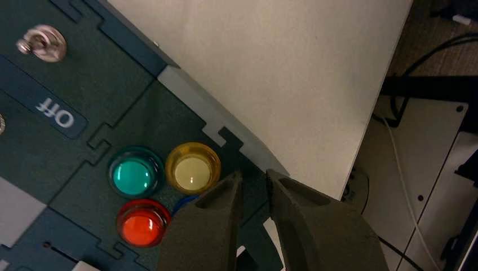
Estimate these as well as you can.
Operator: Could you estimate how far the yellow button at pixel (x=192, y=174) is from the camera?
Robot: I'd estimate 0.141 meters.
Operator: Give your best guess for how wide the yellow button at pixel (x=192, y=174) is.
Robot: I'd put it at 0.032 meters.
